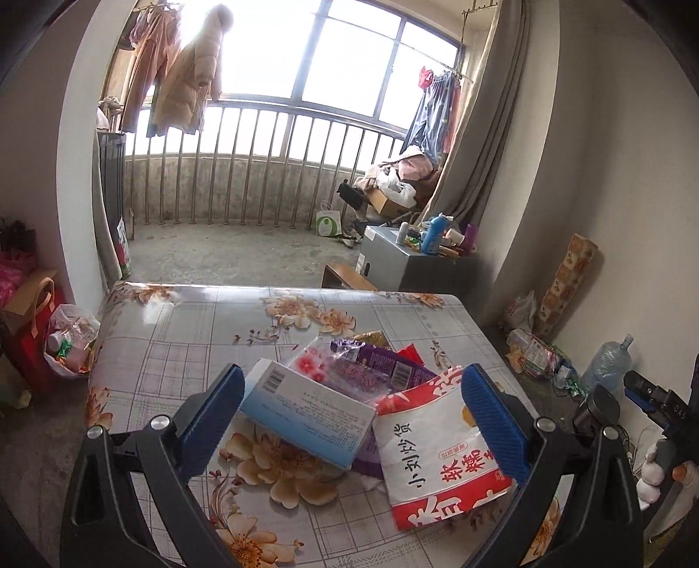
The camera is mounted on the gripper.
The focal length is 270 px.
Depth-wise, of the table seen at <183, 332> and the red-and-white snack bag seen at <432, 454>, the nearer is the red-and-white snack bag.
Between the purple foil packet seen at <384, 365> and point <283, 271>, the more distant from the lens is point <283, 271>.
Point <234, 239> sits 1.84 m from the camera.
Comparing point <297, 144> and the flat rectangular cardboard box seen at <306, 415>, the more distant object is point <297, 144>.
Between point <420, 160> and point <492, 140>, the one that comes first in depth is point <492, 140>.
